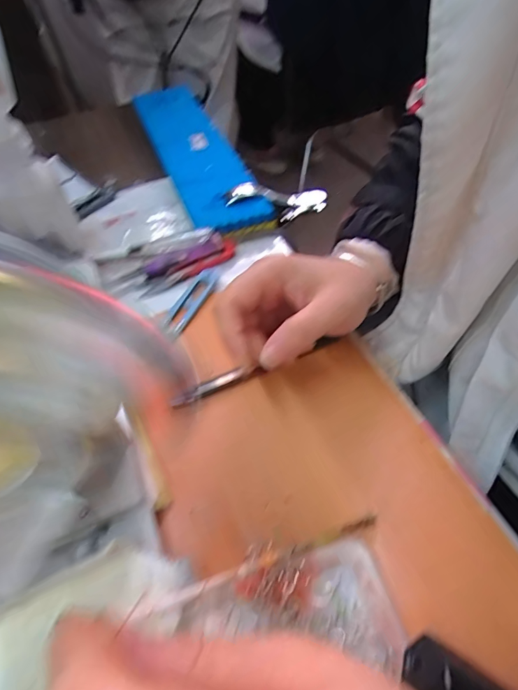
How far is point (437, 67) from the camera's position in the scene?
172mm

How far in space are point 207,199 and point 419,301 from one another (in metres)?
0.24

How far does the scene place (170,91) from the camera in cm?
57.1

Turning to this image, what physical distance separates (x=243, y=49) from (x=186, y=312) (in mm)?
1078

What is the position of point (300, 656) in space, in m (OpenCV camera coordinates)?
(0.012, 0.086, 0.112)

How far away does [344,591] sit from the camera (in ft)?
0.71

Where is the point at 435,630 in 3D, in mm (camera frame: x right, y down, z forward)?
(88, 143, 203)

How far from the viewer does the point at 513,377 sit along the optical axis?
0.23 metres

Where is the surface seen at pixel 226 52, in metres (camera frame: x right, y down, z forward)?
(-0.077, -0.696, 0.938)

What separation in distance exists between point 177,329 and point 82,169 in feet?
1.37

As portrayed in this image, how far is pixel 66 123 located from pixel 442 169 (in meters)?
0.56

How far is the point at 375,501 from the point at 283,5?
1.15 meters

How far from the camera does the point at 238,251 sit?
391mm

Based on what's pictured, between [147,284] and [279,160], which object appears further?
[279,160]

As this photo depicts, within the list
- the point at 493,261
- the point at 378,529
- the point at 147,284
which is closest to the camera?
the point at 493,261

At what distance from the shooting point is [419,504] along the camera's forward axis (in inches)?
9.53

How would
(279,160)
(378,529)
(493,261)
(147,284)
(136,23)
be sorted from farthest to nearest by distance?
(279,160), (136,23), (147,284), (378,529), (493,261)

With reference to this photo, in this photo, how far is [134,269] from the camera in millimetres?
379

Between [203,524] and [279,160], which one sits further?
[279,160]

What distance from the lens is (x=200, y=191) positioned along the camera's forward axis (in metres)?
0.42

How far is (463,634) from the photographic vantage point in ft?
0.66

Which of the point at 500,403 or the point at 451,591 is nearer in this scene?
the point at 451,591

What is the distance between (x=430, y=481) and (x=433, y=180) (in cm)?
17.7
